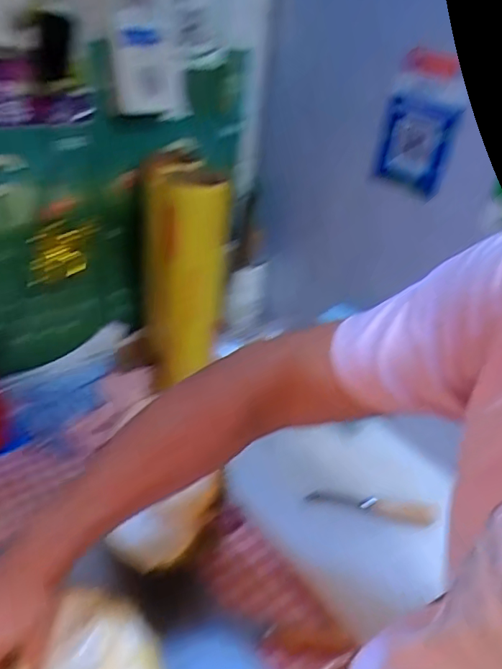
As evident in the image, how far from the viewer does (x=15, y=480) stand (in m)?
0.760

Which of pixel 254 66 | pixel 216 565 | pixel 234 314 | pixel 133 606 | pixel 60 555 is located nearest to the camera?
pixel 60 555

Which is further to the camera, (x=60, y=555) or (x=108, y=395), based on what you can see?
(x=108, y=395)

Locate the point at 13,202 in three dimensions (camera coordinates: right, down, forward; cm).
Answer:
(-35.9, -19.9, 76.8)

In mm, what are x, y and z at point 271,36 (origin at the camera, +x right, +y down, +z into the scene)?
(34, -489, 834)

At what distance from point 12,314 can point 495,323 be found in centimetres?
75.0

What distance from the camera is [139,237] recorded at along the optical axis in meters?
0.910

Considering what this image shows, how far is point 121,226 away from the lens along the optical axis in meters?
0.904

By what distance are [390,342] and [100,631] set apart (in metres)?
0.411

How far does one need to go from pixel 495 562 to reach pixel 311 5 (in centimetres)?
91.3

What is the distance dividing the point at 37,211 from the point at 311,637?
71.2 centimetres

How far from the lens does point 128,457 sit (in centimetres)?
42.6

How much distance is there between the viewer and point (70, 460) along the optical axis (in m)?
0.794

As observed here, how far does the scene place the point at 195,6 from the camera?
0.695m

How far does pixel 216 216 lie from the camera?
0.759 m

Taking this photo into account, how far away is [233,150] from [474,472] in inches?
30.48

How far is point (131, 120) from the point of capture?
2.523 feet

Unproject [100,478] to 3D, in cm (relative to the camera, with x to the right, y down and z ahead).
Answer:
(-12.6, 12.0, 42.4)

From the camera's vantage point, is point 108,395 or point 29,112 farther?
point 108,395

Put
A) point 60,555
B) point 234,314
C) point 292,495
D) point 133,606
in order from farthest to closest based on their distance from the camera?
point 234,314
point 292,495
point 133,606
point 60,555

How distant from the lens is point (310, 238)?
1.101 m

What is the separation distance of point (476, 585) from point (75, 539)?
0.307 meters

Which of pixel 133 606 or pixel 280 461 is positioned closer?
pixel 133 606
